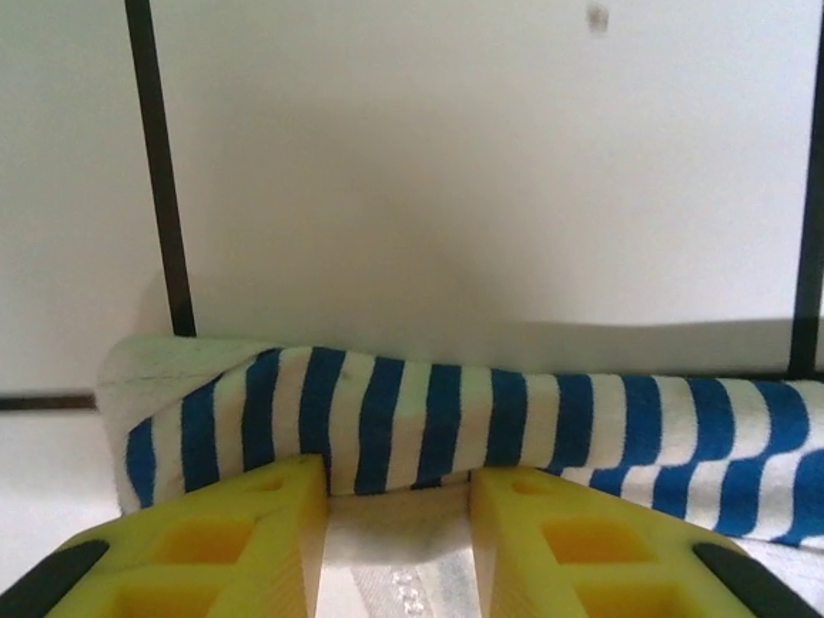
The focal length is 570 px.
Input: How far is the cloth at pixel <740, 457> from where the fingertips are? Give it in cm.
Output: 5.4 cm
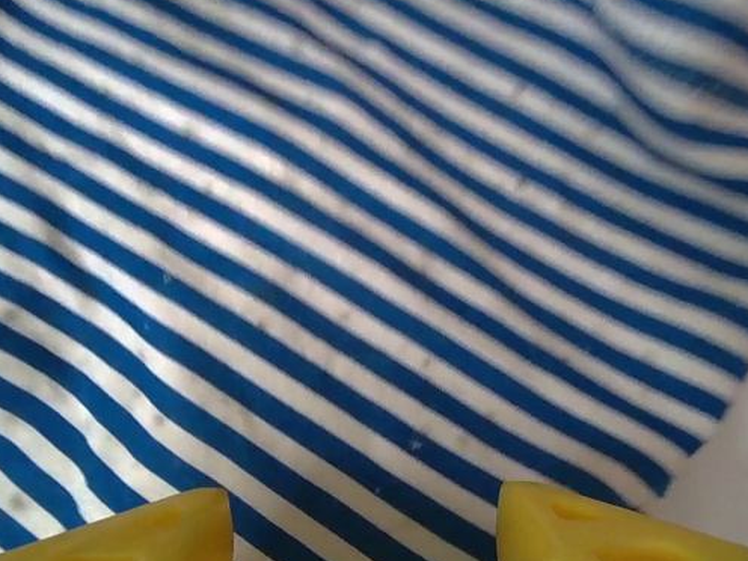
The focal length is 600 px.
Input: How far is the cloth at pixel <355, 229> from where the fingertips are? Give it in cm.
Output: 7.3 cm
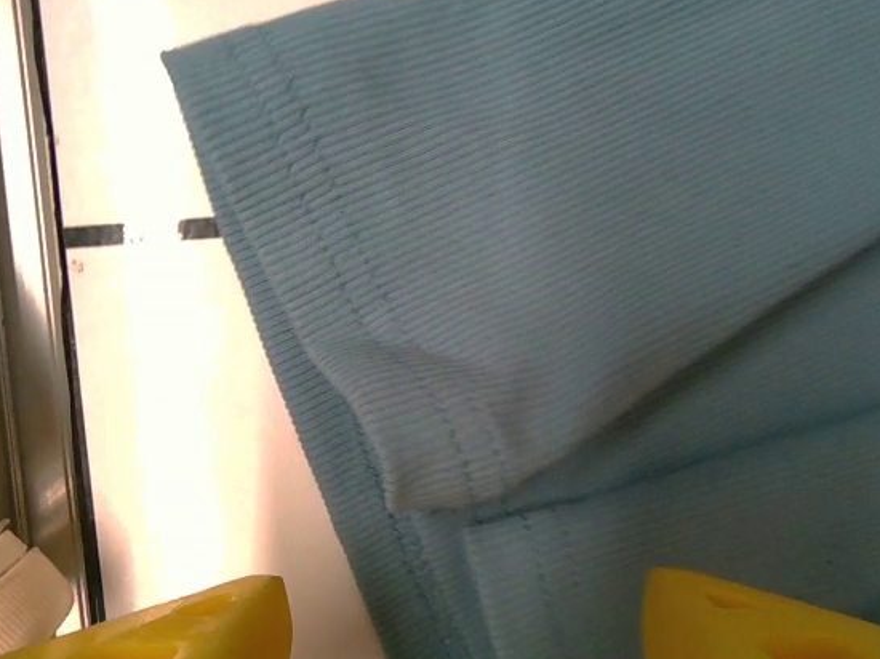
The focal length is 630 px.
Input: How far is the teal cloth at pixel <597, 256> from where the fingertips are? Give it in cm.
Output: 6.7 cm
